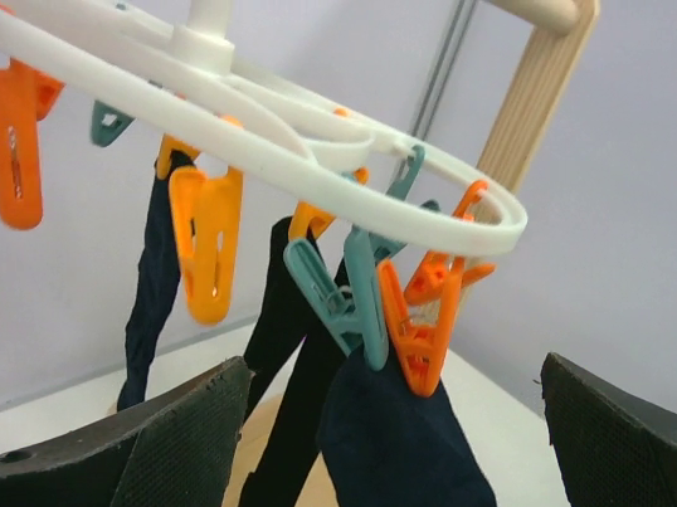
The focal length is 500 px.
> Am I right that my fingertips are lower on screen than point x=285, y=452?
No.
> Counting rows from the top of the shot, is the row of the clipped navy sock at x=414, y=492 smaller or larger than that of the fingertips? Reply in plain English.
The row number is larger for the clipped navy sock at x=414, y=492.
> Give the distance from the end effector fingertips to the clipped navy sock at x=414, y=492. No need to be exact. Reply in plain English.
Distance from the fingertips to the clipped navy sock at x=414, y=492: 3 in.
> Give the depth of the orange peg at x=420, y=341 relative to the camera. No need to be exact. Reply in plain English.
In camera coordinates, the orange peg at x=420, y=341 has a depth of 7 in.
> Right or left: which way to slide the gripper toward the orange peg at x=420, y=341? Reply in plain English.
Compared with the jaws, the orange peg at x=420, y=341 is off to the right.
